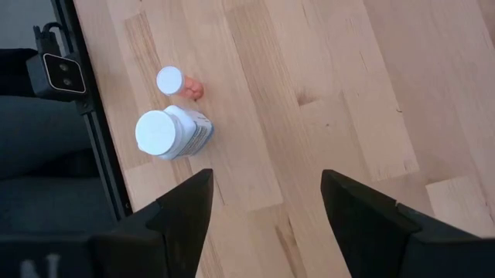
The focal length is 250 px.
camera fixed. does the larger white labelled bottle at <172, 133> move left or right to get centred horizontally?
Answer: Right.
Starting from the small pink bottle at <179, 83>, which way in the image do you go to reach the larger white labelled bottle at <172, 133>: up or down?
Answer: Down.
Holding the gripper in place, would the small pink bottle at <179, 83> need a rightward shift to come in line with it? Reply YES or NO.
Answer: YES.
